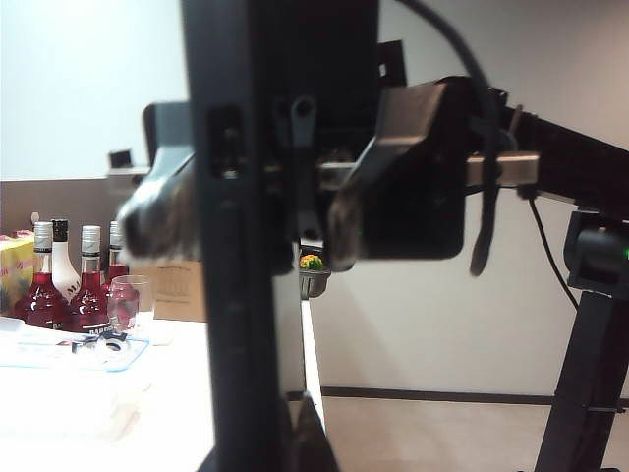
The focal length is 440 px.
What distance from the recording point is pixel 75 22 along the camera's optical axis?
189.9 cm

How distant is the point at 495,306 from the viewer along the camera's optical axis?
8.175 feet

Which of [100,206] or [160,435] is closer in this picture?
[160,435]

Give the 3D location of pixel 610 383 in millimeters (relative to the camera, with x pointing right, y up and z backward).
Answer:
(257, -130, -400)

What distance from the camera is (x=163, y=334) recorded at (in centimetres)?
110.3

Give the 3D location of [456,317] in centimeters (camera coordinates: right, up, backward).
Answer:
(74.8, -44.7, -250.1)

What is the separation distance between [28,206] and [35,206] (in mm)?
33

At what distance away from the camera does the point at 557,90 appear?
208.1 centimetres

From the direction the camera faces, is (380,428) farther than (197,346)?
Yes

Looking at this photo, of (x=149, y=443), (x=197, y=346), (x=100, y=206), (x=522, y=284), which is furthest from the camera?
(x=522, y=284)

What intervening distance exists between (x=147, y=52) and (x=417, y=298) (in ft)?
5.907

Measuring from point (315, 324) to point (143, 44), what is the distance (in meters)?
1.611

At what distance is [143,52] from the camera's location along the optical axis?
195.9 centimetres

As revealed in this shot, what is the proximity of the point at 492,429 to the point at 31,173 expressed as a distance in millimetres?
2567

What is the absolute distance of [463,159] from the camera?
16.4 centimetres

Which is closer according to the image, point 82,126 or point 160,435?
point 160,435

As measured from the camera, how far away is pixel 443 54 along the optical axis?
204.2 centimetres

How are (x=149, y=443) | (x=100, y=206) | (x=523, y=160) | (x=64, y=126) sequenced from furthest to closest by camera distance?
(x=64, y=126)
(x=100, y=206)
(x=149, y=443)
(x=523, y=160)

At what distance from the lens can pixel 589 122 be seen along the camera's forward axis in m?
2.117

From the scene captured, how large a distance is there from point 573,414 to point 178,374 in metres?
0.727

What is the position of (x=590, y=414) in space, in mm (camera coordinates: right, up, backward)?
(237, -157, -396)

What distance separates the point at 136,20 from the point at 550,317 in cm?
255.3

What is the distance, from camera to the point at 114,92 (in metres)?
1.990
